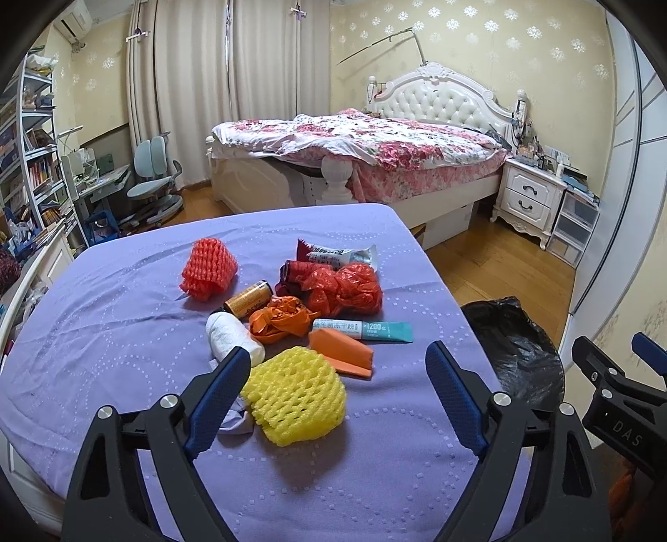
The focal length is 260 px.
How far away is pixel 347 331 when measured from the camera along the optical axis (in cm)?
22.7

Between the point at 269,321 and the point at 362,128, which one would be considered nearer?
the point at 269,321

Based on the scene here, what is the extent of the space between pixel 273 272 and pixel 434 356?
0.248 m

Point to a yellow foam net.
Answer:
(296, 394)

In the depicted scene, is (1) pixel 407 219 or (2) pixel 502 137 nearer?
(1) pixel 407 219

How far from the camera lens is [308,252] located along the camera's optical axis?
287mm

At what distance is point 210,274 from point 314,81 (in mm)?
3392

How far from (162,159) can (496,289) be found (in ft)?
8.988

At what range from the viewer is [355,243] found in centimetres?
36.1

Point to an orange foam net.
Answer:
[209, 271]

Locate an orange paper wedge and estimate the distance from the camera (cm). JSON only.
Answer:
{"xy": [342, 352], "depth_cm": 20.6}

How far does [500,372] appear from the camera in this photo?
0.390m

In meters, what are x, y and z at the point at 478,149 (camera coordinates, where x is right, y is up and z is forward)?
(0.870, 0.794, 1.226)

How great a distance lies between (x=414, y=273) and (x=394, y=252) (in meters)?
0.050

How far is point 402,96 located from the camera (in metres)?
2.185

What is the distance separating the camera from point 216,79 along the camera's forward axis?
186.7cm

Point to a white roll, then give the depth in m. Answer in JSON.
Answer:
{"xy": [234, 336], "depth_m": 0.194}

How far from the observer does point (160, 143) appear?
1.649 meters

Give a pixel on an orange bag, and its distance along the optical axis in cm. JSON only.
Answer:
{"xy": [277, 319], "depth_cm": 21.3}

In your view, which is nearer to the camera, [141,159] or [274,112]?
[141,159]

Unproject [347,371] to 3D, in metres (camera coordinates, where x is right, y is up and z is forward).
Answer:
(0.010, -0.073, 0.198)

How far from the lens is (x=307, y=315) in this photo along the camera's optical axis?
230mm

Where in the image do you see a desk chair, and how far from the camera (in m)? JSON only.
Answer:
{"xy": [154, 184], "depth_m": 1.714}
